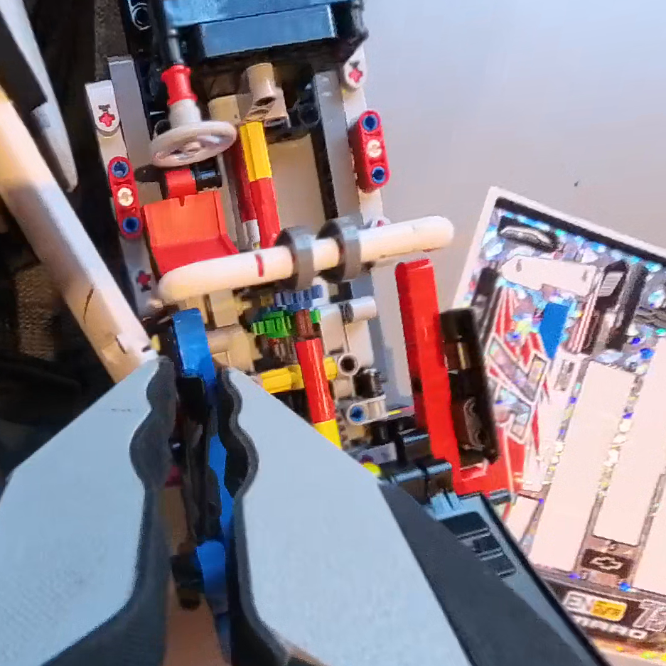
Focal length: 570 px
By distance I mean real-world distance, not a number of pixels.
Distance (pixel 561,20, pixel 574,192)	2 inches.
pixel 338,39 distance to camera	7 inches.
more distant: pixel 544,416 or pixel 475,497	Pixel 544,416.
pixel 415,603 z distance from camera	3 inches.
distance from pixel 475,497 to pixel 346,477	3 inches.
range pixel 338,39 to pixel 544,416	6 inches.
